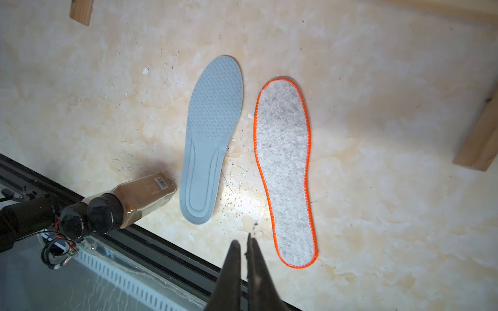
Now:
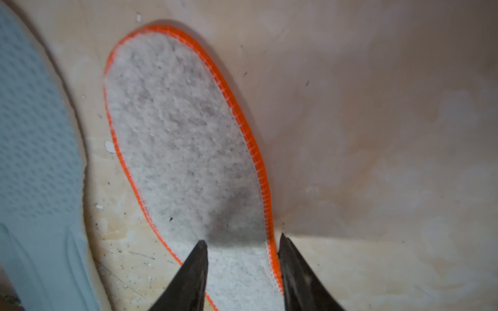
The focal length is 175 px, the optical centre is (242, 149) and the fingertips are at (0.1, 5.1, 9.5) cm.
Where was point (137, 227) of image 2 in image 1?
[246, 153]
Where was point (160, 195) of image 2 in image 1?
[266, 137]
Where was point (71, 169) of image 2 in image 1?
[232, 120]
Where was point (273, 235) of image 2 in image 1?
[308, 167]
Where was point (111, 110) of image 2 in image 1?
[258, 101]
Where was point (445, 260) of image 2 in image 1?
[392, 203]
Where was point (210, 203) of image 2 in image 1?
[285, 144]
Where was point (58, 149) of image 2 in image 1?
[231, 111]
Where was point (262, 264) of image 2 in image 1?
[300, 181]
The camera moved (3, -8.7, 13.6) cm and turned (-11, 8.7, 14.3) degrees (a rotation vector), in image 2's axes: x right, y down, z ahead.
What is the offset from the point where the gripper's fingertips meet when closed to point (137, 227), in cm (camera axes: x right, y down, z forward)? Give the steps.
In image 1: (246, 153)
Lens distortion: small
With the camera's turn undone = (246, 153) rotated by (11, -8.7, -14.3) degrees = (216, 122)
Disparity in y = 122 - 227 = -105 px
Pixels from centre = 122 - 149 = -27 px
Depth = (focal length · move down - pixels from centre · move ahead) / disparity = (175 · (-8.7) - (-27) · 13.6) / (-105) = (-1522.5 - (-367.2)) / (-105) = -1155.3 / (-105) = 11.0 cm
Right of the camera ≈ -6.6 cm
Down from the camera ≈ 4.6 cm
From the fingertips = (right, down, depth) - fingertips = (-6.6, 4.6, 11.0) - (0.1, 5.1, 9.5) = (-6.7, -0.5, 1.5) cm
Between the fingers? no
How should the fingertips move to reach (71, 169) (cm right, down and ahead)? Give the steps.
In image 1: (232, 120)
Lens distortion: small
With the camera's turn undone = (232, 120) rotated by (11, -8.7, -14.3) degrees = (192, 90)
Disparity in x = 192 - 71 = 121 px
Pixels from centre = 192 - 242 = -50 px
Depth = (focal length · move right - pixels from centre · move ahead) / disparity = (175 · 3 - (-50) · 13.6) / 121 = (525 - (-680)) / 121 = 1205 / 121 = 10.0 cm
Right of the camera = (x - centre x) · depth / focal length = (71 - 242) · 10.0 / 175 = -9.8 cm
Down from the camera = (y - centre y) · depth / focal length = (169 - 149) · 10.0 / 175 = 1.1 cm
From the fingertips = (right, down, depth) - fingertips = (-9.8, 1.1, 10.0) - (0.1, 5.1, 9.5) = (-9.9, -4.0, 0.5) cm
Between the fingers? no
